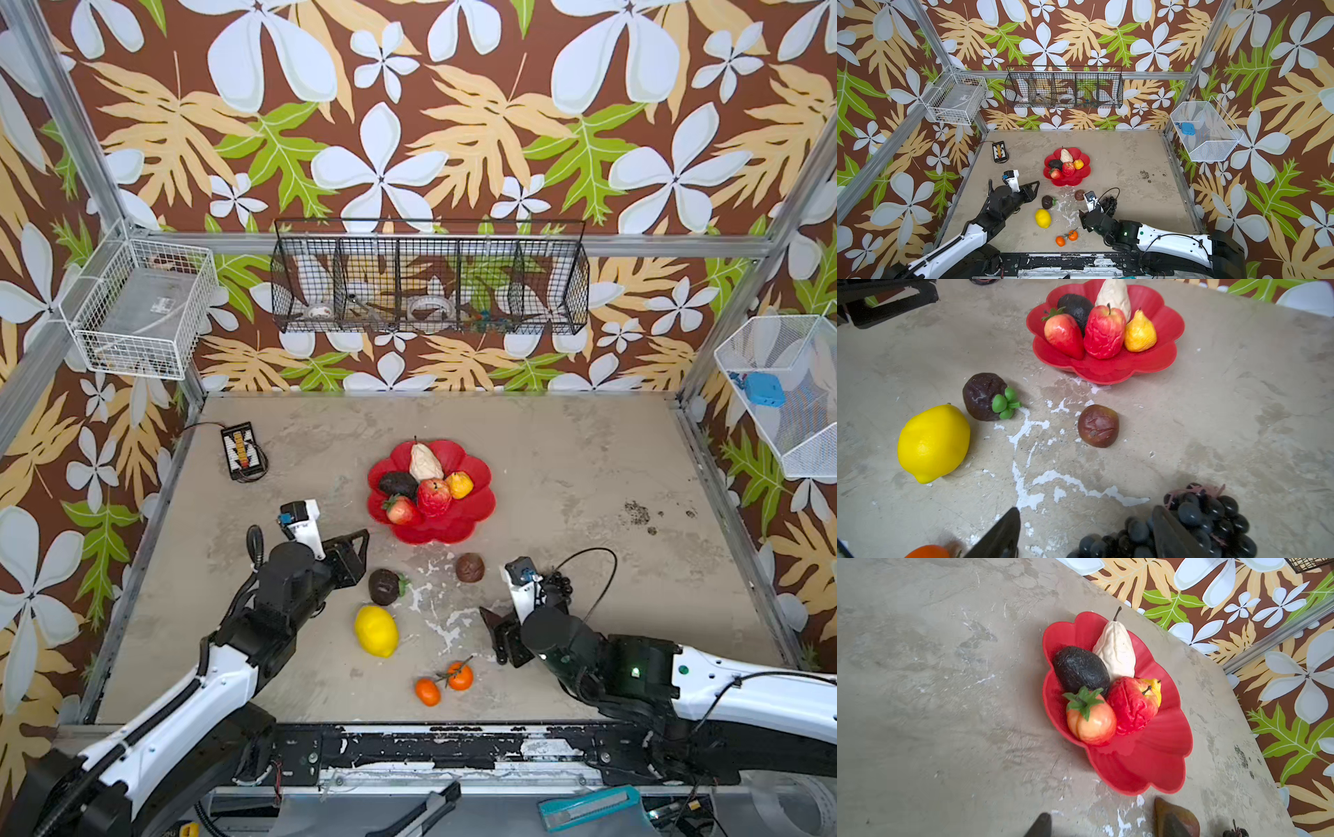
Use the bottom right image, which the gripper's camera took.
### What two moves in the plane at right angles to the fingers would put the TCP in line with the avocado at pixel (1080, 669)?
0.028m to the left, then 0.003m up

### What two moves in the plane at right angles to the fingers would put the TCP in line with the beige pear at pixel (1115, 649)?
0.015m to the right, then 0.012m up

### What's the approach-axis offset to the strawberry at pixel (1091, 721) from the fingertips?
0.131m

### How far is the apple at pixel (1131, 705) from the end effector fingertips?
0.187m

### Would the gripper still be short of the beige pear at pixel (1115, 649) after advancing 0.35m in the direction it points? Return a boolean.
False

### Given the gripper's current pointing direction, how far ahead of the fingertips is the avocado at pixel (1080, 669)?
0.184m

